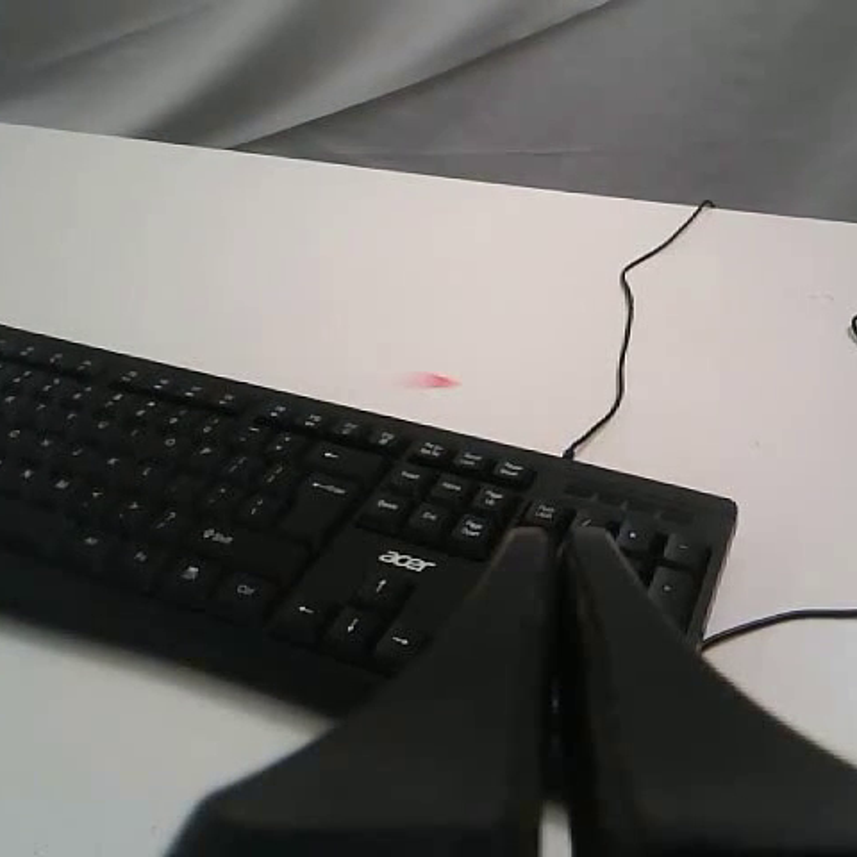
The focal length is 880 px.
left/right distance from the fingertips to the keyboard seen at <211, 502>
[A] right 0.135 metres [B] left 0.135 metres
[B]
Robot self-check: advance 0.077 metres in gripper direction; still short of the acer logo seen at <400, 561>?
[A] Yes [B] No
[A]
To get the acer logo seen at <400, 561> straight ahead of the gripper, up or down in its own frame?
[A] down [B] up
[A]
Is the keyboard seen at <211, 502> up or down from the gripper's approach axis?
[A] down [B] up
[A]
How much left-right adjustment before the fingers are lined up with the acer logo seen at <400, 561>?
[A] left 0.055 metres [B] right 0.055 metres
[A]
